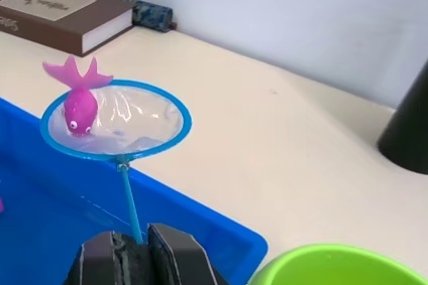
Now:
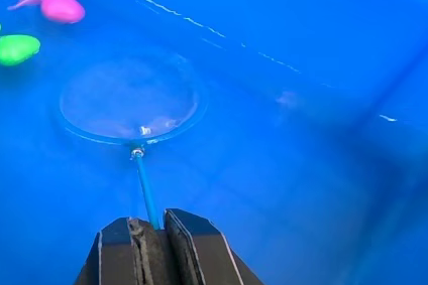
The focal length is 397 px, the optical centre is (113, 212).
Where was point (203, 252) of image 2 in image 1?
on the gripper
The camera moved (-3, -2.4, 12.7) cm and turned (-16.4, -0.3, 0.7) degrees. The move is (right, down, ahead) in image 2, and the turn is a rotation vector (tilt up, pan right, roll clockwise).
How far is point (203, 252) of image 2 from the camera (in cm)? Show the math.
Match in image 1: it moves with the camera, so can't triangulate
Estimated depth: about 6.9 cm
